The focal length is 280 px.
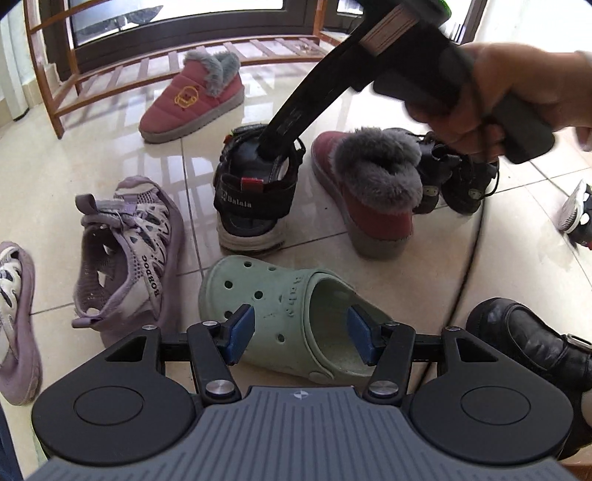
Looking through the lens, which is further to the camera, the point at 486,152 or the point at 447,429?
the point at 486,152

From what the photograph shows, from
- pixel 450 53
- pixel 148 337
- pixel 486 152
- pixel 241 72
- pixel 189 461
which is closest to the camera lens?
pixel 189 461

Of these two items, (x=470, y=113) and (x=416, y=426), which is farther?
(x=470, y=113)

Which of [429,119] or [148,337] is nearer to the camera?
[148,337]

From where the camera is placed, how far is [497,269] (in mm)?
301

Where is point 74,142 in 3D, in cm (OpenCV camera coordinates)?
(-41.7, -18.3, 35.2)

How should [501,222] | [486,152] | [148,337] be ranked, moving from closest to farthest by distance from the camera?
[148,337], [486,152], [501,222]

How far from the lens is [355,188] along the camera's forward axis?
0.243 metres

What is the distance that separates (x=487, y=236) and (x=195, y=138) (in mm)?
446

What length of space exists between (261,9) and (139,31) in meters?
0.419

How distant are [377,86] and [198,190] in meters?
0.239

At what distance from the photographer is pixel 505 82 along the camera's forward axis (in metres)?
0.110

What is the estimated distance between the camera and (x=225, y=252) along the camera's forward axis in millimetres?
267

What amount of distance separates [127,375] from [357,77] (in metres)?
0.167

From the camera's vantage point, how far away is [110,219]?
0.568ft

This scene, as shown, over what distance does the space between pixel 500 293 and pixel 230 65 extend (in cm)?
50.5

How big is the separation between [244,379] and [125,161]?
1.098 feet

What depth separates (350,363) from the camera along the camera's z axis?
0.187 meters

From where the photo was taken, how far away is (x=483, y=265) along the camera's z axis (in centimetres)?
30.2

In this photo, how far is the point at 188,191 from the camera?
307 mm

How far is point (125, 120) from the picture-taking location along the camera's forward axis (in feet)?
1.292

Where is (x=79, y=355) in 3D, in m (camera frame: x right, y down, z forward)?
(-0.209, 0.104, 0.179)

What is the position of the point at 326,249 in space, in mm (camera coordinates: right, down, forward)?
(23, 6, 285)
